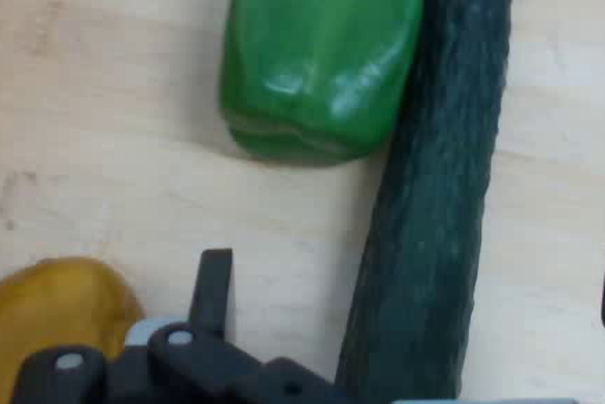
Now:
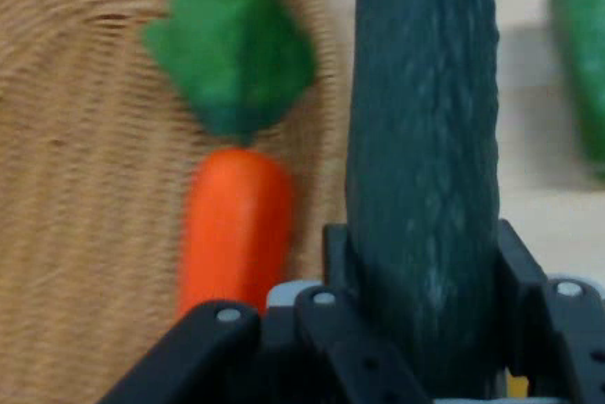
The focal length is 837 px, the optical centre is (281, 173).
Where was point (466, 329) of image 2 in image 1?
moved
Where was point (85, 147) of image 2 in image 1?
out of view
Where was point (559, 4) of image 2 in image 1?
out of view
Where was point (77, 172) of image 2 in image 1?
out of view
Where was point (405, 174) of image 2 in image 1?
out of view
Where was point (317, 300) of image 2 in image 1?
on the gripper
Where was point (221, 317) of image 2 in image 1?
on the gripper
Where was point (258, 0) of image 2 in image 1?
out of view
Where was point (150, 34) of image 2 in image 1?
out of view
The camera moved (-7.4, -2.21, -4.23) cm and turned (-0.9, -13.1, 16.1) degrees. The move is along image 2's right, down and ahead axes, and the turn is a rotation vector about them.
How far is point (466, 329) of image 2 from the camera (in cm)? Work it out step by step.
In image 1: it moved, so can't triangulate
Estimated depth: about 15.9 cm
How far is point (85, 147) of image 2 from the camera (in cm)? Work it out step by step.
In image 1: out of view, so can't triangulate
Estimated depth: about 40.3 cm
